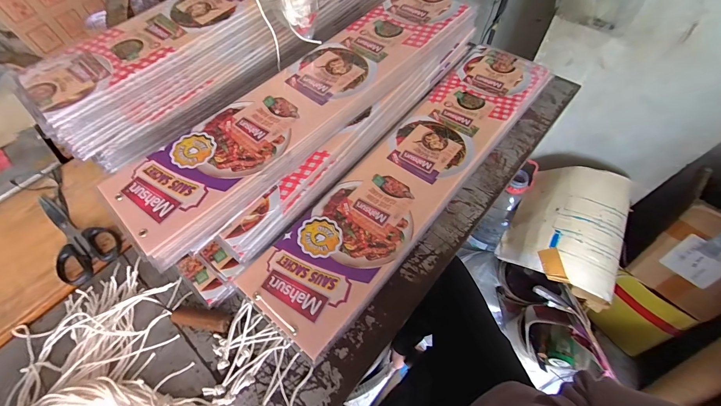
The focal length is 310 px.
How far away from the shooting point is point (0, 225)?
0.448 meters

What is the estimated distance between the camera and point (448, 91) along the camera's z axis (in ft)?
1.690

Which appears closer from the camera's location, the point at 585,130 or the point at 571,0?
the point at 571,0

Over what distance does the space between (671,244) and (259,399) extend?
947 millimetres

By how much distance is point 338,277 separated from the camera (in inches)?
13.48

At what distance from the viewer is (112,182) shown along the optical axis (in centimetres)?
34.1

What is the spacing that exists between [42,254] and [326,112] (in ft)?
1.412

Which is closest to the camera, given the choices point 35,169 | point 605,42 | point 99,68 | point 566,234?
point 99,68

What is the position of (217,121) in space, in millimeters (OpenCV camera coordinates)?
(-183, -104, 391)

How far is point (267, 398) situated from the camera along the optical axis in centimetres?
32.1

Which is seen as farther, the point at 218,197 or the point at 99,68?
the point at 99,68

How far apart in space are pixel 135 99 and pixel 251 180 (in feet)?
0.694

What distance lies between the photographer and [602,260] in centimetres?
76.4

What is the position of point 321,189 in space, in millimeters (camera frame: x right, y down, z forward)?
(-52, -18, 405)

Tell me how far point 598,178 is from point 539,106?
407mm

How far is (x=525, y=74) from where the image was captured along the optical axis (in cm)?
52.7

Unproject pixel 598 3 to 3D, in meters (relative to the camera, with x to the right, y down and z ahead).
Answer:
(0.498, -0.416, 0.639)

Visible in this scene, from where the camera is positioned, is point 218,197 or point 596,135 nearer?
point 218,197

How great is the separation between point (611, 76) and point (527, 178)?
327mm

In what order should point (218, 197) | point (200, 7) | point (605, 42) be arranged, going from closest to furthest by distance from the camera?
point (218, 197)
point (200, 7)
point (605, 42)

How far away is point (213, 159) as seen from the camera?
0.359m

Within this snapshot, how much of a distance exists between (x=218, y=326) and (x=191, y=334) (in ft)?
0.139

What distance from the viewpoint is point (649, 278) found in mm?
771
